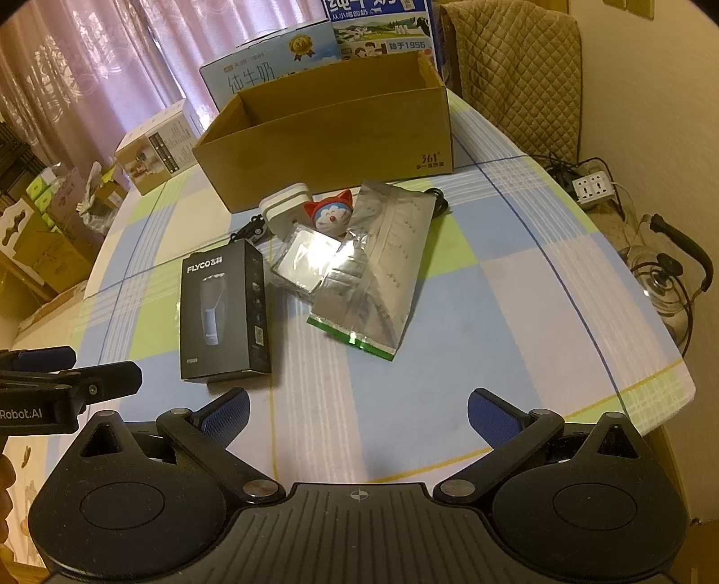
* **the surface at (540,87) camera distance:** 65.5 centimeters
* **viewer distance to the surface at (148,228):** 53.5 centimeters
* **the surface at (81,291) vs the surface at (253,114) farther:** The surface at (81,291)
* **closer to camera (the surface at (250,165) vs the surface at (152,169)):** The surface at (250,165)
